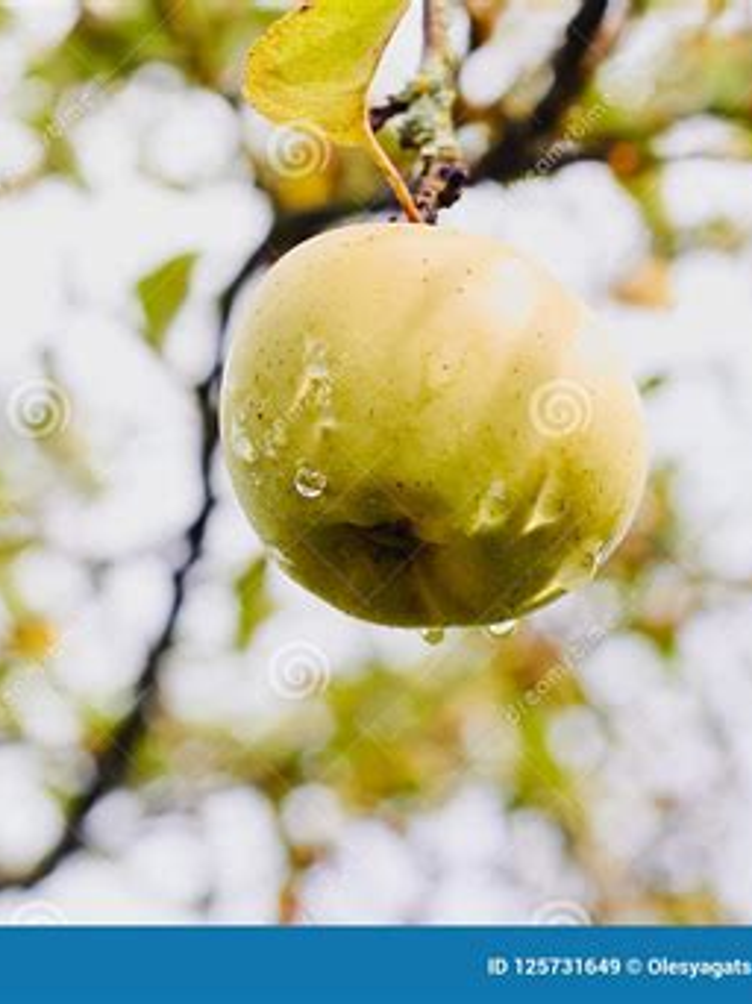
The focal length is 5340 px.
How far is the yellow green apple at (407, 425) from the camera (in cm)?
81.2
